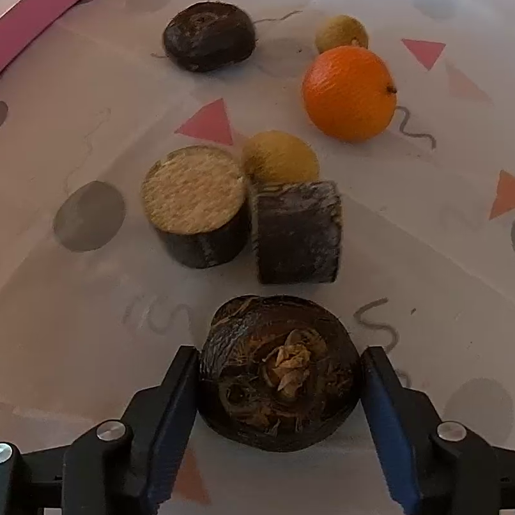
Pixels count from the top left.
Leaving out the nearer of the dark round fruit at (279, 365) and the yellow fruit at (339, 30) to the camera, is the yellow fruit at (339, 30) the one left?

yes

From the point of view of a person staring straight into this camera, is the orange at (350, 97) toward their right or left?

left

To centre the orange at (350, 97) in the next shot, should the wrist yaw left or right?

right

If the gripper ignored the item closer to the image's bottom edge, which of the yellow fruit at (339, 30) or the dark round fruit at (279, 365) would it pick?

the yellow fruit

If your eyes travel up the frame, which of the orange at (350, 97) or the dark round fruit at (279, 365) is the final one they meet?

the orange

